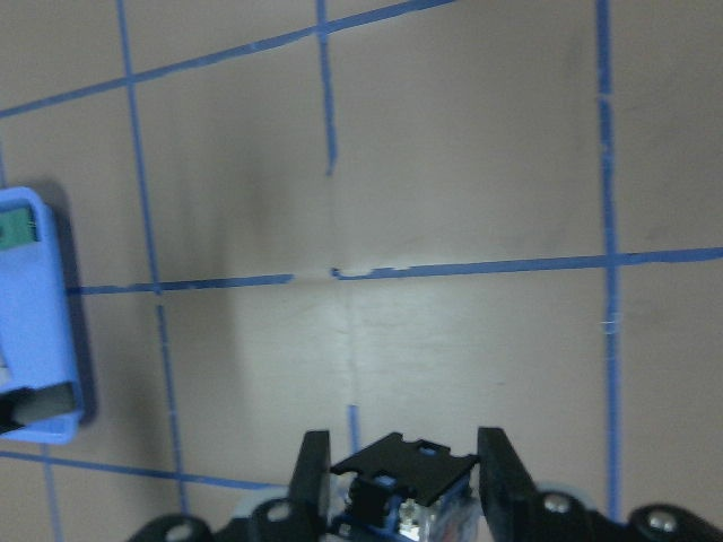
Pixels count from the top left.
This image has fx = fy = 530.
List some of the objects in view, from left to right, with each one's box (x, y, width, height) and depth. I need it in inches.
- green block: [0, 208, 36, 43], 25.6 in
- black plastic part: [331, 432, 147, 75], 5.7 in
- black plastic part: [347, 480, 46, 48], 5.4 in

